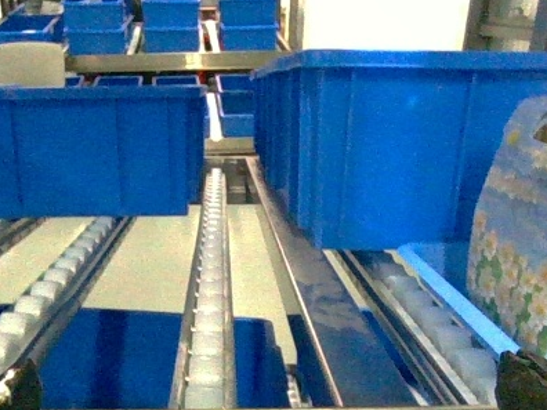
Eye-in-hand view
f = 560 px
Query: In a 1x2 grid whose cells are indexed by increasing x, which cell contains the large blue bin at pixel (376, 141), column 1 or column 0?
a) column 0
b) column 1
Result: b)
Query: Would the test x > width / 2 evaluate to true for the large blue bin at pixel (376, 141)?
a) no
b) yes
Result: b)
